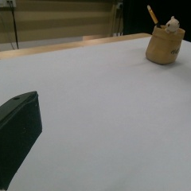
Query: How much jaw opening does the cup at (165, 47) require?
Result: 7.2 centimetres.
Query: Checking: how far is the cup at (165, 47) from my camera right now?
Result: 39.6 centimetres.
